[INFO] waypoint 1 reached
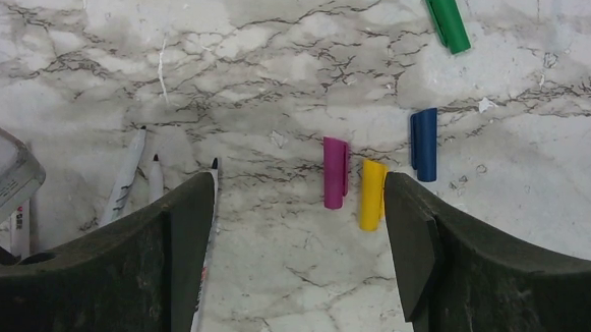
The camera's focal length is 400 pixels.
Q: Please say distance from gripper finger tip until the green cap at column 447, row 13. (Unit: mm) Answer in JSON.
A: {"answer_mm": 133}
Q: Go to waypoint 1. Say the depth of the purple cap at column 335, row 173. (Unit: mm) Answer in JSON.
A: {"answer_mm": 231}
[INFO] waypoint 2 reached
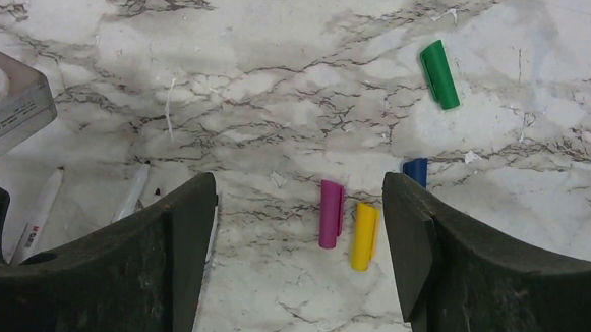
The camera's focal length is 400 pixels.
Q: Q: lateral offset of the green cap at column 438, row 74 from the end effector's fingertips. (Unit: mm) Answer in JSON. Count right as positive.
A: {"right_mm": 82}
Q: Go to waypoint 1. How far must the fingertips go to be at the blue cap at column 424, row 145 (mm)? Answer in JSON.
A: {"answer_mm": 102}
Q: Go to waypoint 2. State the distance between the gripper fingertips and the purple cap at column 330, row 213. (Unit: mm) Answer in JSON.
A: {"answer_mm": 102}
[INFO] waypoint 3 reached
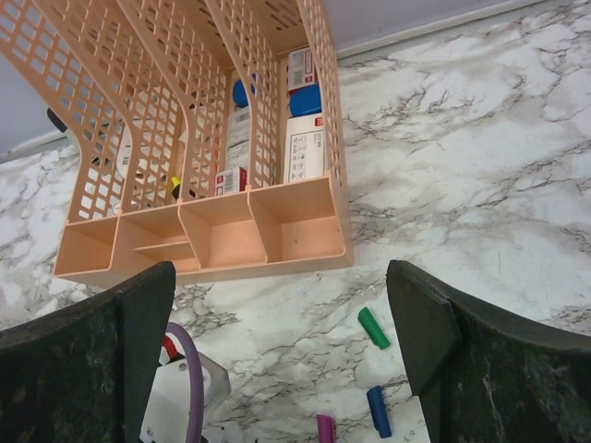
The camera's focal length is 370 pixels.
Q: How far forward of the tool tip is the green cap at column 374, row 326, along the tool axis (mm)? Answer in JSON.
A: {"answer_mm": 63}
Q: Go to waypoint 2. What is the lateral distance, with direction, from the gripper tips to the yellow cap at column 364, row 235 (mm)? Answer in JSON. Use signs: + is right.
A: {"right_mm": 36}
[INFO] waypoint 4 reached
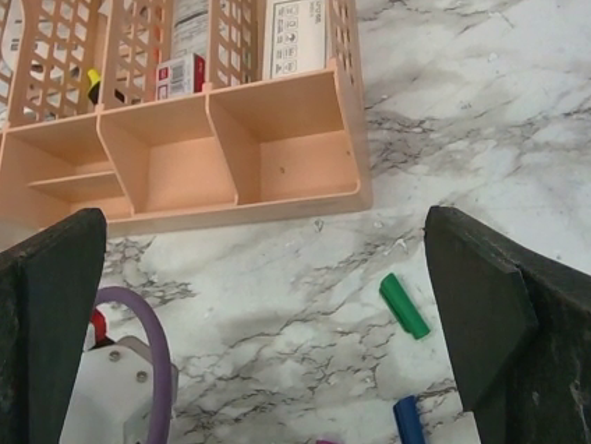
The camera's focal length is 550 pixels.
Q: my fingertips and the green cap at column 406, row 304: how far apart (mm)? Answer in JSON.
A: {"answer_mm": 218}
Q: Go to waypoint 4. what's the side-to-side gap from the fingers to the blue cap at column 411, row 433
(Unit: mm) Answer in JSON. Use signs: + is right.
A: {"right_mm": 77}
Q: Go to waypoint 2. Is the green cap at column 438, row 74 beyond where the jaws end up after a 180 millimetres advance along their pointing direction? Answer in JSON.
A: {"answer": false}
